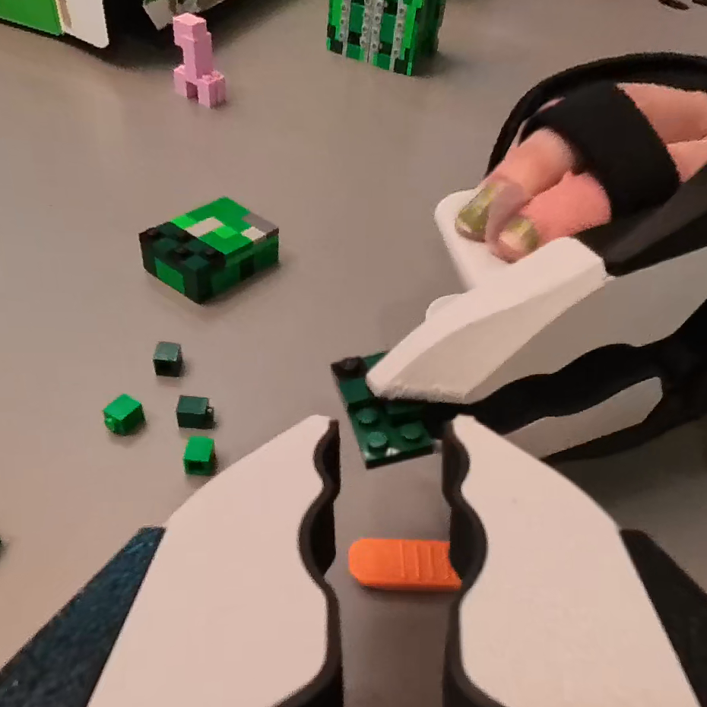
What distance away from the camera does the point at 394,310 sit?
27.8 centimetres

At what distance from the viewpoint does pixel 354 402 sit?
14.3 cm

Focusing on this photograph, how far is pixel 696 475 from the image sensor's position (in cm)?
22.2

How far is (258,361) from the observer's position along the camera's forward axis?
243 mm

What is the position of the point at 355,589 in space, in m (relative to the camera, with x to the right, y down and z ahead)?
(0.001, 0.072, 0.174)

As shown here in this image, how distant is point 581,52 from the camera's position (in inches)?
22.70

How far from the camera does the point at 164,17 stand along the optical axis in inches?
16.86

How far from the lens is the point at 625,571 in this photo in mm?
80

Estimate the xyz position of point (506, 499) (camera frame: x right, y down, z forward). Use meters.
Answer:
(0.026, 0.025, 0.097)

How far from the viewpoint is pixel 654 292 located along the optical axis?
0.467 feet

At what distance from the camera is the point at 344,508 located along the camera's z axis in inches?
7.71
